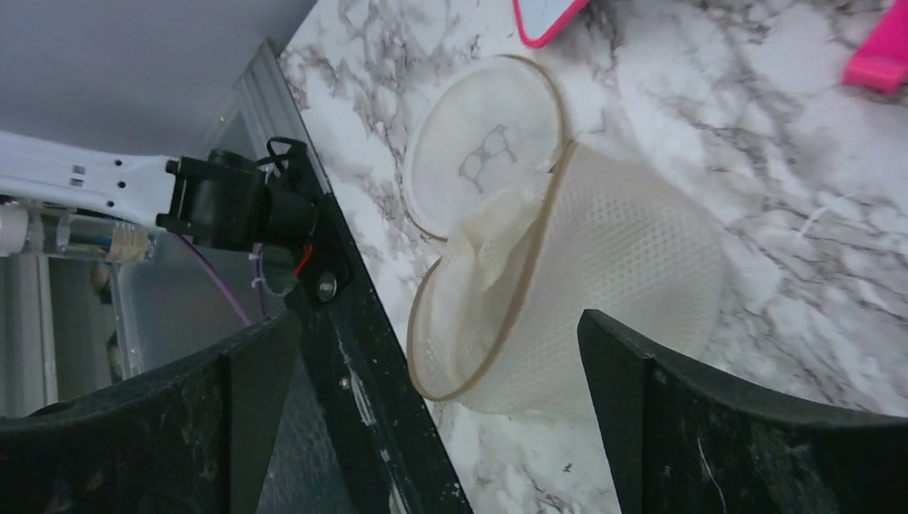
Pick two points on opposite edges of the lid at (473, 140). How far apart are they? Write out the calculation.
Real span ≈ 16.3 cm
Edges: (403, 186), (554, 89)
Apparent span = √((554 − 403)² + (186 − 89)²) = 179 px
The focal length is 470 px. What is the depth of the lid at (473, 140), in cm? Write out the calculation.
Depth = focal length × real span ÷ apparent span = 470 × 16.3 ÷ 179 = 42.8 cm
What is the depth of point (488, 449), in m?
0.359
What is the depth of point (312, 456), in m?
0.477
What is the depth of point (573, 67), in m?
0.352
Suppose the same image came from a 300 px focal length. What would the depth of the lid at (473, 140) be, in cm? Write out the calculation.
Depth = focal length × real span ÷ apparent span = 300 × 16.3 ÷ 179 = 27.3 cm
